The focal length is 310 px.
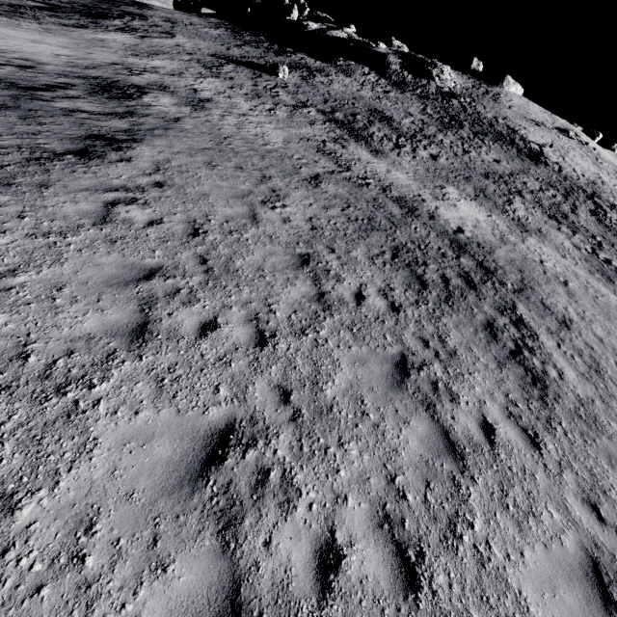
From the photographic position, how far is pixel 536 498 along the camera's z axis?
5.21m

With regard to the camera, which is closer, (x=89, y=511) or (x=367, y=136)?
(x=89, y=511)

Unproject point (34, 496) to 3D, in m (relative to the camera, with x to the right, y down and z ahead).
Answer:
(-2.93, 2.01, 3.29)

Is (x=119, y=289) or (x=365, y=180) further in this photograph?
(x=365, y=180)

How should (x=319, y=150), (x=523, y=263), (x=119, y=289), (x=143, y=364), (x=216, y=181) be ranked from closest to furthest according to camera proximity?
(x=143, y=364), (x=119, y=289), (x=216, y=181), (x=523, y=263), (x=319, y=150)

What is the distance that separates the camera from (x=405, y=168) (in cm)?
2128

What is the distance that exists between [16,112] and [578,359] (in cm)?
2029

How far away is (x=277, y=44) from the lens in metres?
46.1

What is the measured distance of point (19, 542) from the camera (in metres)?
3.01

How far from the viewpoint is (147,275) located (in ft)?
21.5

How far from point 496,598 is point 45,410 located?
6219 mm

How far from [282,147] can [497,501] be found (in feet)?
57.1

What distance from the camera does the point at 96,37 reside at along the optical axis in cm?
2556

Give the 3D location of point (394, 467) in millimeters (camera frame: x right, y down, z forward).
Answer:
(1356, 2492, 4848)

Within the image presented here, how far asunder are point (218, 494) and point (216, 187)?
9817 mm

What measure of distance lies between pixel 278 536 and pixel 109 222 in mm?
7687

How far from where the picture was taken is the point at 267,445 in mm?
4516

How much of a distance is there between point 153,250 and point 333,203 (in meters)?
7.91

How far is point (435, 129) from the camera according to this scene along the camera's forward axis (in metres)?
31.1

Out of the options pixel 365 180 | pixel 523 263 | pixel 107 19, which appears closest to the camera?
pixel 523 263

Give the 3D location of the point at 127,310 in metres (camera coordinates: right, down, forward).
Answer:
(-3.31, 0.04, 5.65)

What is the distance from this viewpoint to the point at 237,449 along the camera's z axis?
4.34 m

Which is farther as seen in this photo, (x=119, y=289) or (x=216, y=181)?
(x=216, y=181)
